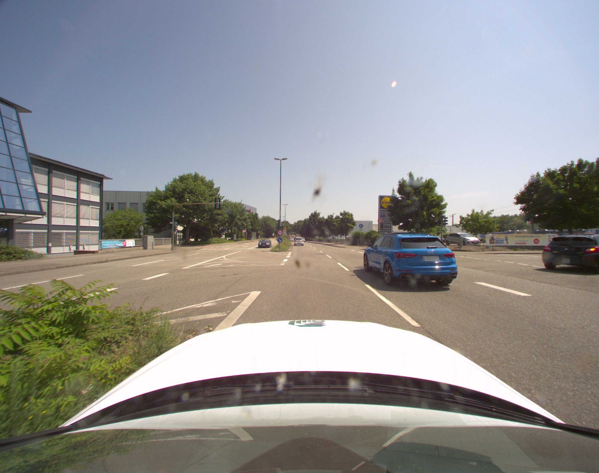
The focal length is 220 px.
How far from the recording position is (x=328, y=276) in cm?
844

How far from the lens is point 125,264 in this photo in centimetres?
1373

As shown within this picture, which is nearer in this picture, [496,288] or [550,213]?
[496,288]

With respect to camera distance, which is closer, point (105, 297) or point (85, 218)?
point (105, 297)

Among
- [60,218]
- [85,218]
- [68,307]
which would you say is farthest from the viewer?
[85,218]

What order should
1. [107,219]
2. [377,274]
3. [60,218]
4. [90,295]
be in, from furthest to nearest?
[107,219] > [60,218] > [377,274] > [90,295]

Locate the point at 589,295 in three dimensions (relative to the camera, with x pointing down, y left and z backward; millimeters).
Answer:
(1416, -6861, -5377)

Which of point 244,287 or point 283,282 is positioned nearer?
point 244,287

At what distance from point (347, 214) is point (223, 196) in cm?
3116

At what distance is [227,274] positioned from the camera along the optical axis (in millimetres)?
9257

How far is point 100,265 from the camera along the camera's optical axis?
13.3 m

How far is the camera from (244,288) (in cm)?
664

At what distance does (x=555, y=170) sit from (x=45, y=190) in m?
54.9

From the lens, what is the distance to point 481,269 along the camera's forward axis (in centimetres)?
950

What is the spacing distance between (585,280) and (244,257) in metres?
16.6

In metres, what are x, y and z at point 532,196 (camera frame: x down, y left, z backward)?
(-3.96, -23.69, -23.18)

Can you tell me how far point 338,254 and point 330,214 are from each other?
130ft

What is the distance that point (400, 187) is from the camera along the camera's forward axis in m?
26.7

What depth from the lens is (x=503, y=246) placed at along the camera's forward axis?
72.4 ft

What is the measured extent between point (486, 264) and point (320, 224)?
5819 centimetres

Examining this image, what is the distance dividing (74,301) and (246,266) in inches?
371

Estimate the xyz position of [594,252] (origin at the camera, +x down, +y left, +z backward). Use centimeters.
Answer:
(59, -1038, -800)

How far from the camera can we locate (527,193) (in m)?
22.7
